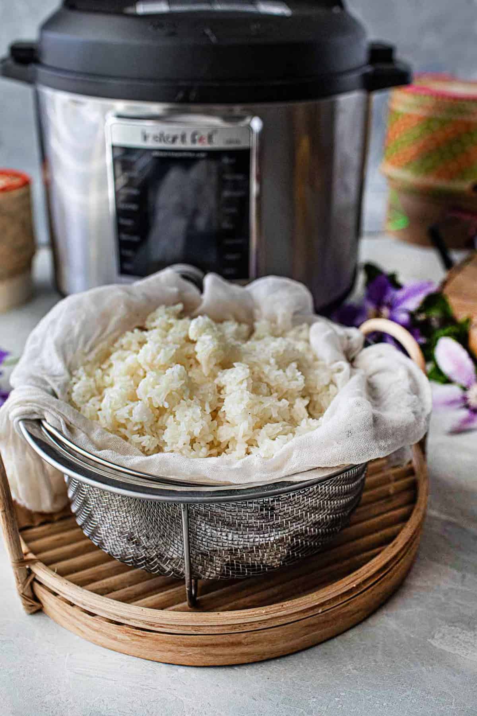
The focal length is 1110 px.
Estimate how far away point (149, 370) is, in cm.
71.5
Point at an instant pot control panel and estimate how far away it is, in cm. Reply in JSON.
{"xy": [182, 195], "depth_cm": 92.9}
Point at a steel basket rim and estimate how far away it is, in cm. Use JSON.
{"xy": [149, 483], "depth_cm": 64.1}
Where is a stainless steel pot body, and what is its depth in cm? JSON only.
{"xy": [280, 185], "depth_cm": 94.1}
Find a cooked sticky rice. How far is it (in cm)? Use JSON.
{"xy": [205, 385], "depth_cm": 70.7}
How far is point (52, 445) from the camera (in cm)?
67.0
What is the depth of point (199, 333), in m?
0.736
